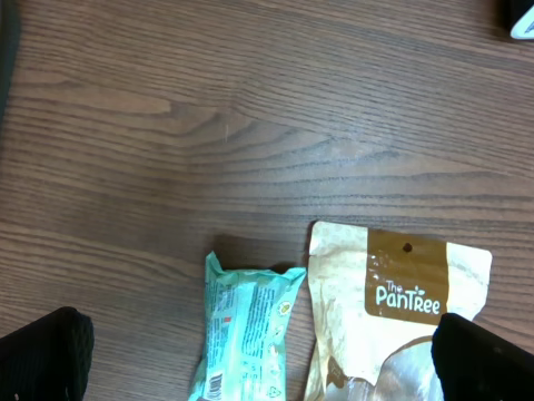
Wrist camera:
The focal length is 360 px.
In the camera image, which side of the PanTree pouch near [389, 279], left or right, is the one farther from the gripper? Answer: right
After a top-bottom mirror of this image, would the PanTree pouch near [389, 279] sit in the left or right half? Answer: right
